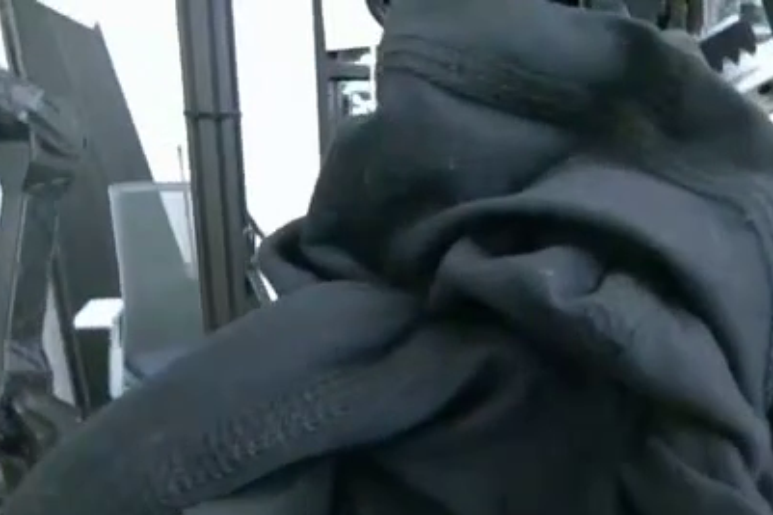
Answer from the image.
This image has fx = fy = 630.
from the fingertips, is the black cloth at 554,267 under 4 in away Yes.
